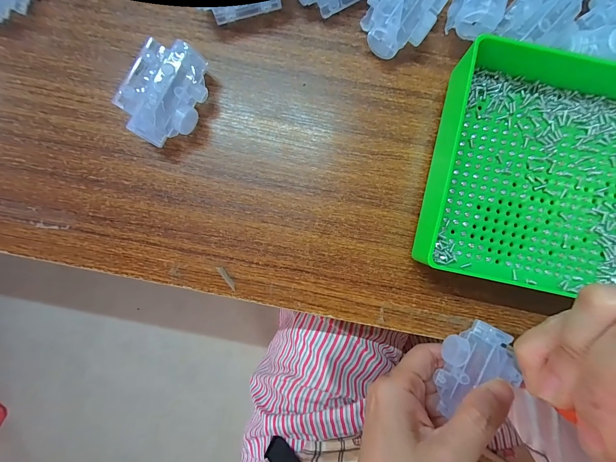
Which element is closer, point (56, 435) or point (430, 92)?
point (430, 92)

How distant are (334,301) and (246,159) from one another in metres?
0.128

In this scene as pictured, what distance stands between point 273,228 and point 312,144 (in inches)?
2.77

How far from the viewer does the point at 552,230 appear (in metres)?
0.190

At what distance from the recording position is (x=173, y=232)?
203 millimetres

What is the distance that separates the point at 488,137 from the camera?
19.3 centimetres

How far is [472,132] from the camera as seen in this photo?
0.193 meters

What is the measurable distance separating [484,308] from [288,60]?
0.241 m

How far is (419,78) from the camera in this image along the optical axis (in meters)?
0.206

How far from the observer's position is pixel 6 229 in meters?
0.200

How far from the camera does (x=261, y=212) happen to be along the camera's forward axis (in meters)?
0.204

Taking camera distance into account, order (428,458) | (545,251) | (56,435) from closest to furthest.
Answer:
(428,458) < (545,251) < (56,435)

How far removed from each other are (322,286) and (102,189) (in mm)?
183

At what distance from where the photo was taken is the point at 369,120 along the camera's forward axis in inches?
8.05

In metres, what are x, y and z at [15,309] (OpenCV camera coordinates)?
(-0.871, 0.234, 0.798)

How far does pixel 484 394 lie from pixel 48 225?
1.068ft

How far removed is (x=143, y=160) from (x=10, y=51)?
13.2cm

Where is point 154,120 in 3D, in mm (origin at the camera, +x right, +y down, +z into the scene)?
(-105, -75, 183)

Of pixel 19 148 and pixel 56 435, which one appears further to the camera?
pixel 56 435

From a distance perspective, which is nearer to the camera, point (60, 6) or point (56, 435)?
point (60, 6)

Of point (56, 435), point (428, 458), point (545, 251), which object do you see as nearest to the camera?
point (428, 458)

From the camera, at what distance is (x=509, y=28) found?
0.180 m

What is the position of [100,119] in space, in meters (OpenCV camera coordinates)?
(-0.158, -0.085, 0.204)
